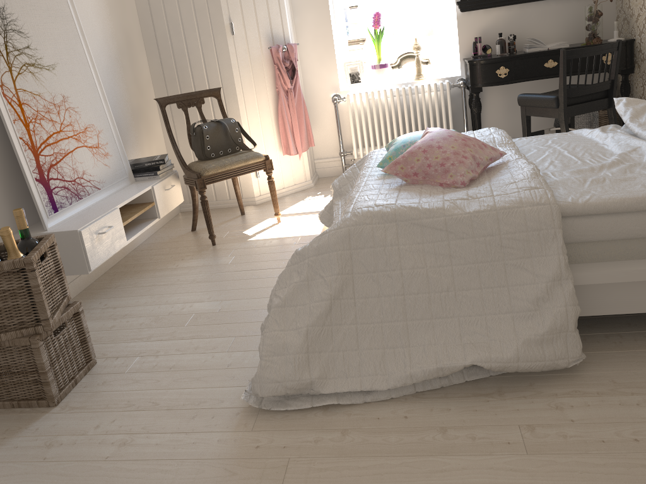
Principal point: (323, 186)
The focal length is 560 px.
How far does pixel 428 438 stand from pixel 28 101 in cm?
221

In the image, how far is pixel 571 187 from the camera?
192 centimetres

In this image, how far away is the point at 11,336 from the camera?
6.11ft

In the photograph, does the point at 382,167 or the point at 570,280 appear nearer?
the point at 570,280

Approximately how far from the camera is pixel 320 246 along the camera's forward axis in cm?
189

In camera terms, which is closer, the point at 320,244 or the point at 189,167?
the point at 320,244

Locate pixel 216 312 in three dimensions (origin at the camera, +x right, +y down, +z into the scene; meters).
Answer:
(-0.47, 0.56, 2.46)

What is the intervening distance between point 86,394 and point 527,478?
147 cm

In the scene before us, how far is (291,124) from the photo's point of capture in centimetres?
418

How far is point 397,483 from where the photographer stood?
54.6 inches

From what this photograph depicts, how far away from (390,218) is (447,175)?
1.08 feet

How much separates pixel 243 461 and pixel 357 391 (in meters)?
0.40

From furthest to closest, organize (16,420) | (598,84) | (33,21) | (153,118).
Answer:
(153,118)
(598,84)
(33,21)
(16,420)

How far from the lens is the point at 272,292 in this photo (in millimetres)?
1976

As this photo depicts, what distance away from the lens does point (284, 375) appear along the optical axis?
1710mm

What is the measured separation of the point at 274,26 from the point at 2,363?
2.87 meters

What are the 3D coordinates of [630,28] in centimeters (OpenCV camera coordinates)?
(211, -108, 382)

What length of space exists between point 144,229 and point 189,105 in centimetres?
101

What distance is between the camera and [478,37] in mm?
4157

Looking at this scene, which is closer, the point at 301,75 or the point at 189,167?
the point at 189,167

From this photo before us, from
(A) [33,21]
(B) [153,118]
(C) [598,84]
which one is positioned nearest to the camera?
(A) [33,21]

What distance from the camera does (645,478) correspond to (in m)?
1.30

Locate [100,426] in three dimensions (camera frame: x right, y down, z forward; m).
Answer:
(-0.71, 0.77, 1.78)
